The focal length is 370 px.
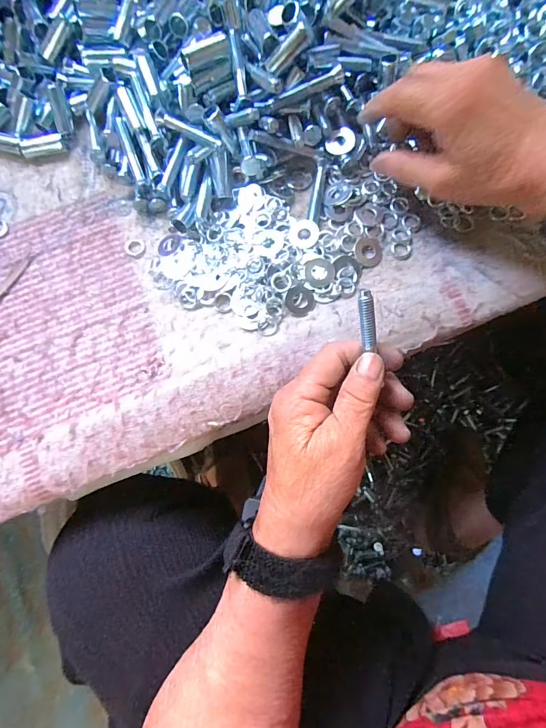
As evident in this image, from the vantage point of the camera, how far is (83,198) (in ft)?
0.952

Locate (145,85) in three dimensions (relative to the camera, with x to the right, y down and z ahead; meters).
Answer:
(-0.093, -0.203, 0.266)

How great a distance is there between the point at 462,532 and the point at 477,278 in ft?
1.508

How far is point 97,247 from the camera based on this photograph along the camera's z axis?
280mm

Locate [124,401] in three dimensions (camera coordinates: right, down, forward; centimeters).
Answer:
(-9.8, 2.5, 24.1)

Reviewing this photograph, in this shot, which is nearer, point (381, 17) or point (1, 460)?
point (1, 460)

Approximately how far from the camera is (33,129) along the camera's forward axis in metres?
0.291

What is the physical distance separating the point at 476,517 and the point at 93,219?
0.629 metres

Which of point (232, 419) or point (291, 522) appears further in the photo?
point (232, 419)

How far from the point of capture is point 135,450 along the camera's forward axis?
238 millimetres

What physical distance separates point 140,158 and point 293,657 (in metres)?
0.347

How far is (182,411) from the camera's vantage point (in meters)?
0.241

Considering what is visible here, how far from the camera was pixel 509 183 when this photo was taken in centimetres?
21.0

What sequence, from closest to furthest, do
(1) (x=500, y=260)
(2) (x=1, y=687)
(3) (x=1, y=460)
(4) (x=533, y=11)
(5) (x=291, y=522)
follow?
(5) (x=291, y=522) < (3) (x=1, y=460) < (1) (x=500, y=260) < (4) (x=533, y=11) < (2) (x=1, y=687)

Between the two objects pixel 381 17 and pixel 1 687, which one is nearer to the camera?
pixel 381 17

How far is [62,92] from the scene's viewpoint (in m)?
0.287

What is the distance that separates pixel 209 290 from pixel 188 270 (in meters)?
0.023

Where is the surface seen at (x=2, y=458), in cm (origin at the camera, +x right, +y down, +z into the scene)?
(-17.4, 6.1, 23.5)

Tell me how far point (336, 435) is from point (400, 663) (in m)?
0.255

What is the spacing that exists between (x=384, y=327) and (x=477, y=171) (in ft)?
0.343

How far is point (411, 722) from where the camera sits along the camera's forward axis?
25.9 centimetres

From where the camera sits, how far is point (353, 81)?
10.82 inches

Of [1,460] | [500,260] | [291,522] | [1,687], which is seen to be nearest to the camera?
[291,522]
